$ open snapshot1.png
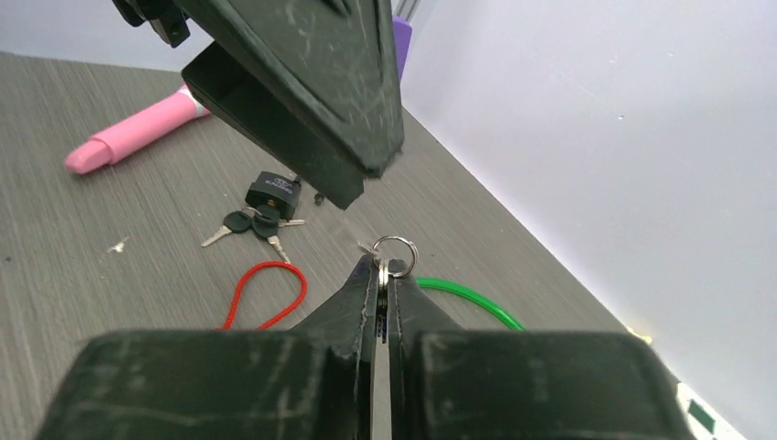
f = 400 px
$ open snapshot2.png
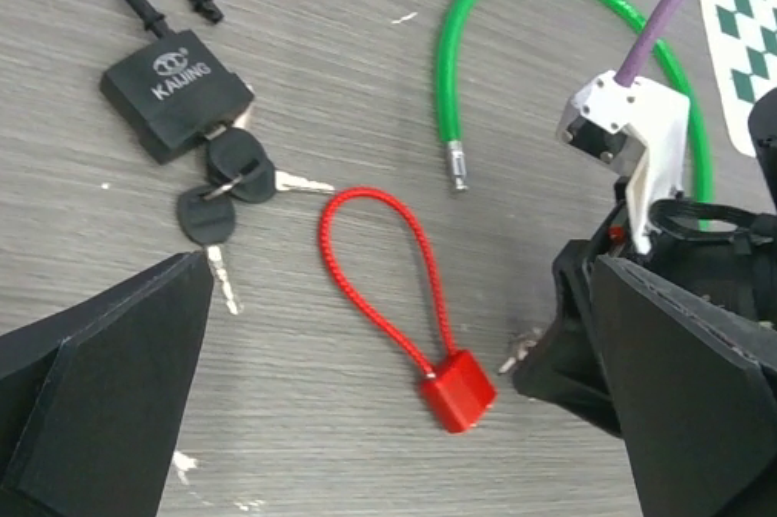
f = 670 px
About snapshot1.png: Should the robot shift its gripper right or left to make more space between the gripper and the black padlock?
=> right
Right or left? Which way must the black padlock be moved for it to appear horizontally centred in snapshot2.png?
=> right
